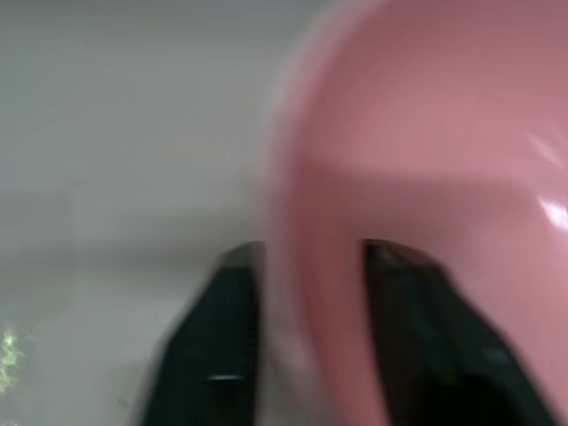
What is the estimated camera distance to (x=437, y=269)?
0.256 feet

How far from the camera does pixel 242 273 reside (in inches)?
3.05

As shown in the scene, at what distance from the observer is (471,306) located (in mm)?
73

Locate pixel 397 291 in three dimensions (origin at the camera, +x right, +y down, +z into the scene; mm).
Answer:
(20, 14, 73)

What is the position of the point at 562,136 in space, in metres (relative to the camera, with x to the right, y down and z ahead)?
(0.089, -0.024, 0.129)

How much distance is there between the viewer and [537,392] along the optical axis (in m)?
0.063

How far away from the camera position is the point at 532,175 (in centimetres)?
13.2

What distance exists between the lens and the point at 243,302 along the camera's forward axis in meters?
0.072

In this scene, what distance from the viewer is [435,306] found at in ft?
0.222

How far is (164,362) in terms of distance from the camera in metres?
0.064

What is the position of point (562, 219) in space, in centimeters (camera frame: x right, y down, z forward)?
(9.2, 0.2, 13.4)

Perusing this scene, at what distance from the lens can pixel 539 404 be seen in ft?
0.202
